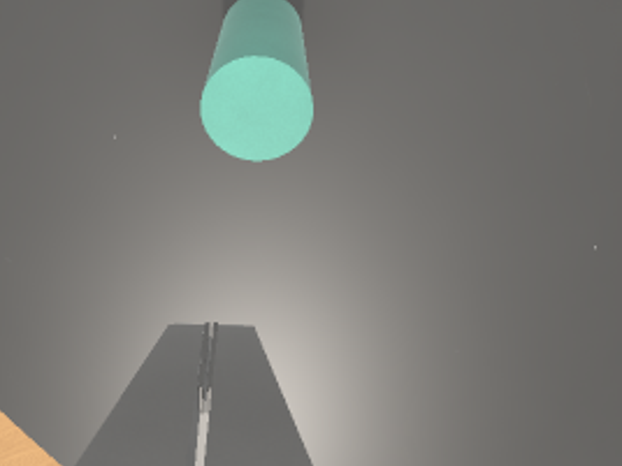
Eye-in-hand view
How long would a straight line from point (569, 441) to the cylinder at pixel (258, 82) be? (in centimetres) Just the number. 33.5
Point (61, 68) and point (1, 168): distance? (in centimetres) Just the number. 5.9
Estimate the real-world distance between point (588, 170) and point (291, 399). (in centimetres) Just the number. 19.8
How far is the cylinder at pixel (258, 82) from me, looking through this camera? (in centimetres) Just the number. 18.2
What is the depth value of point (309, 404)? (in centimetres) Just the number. 37.0
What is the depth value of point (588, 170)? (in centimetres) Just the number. 30.0
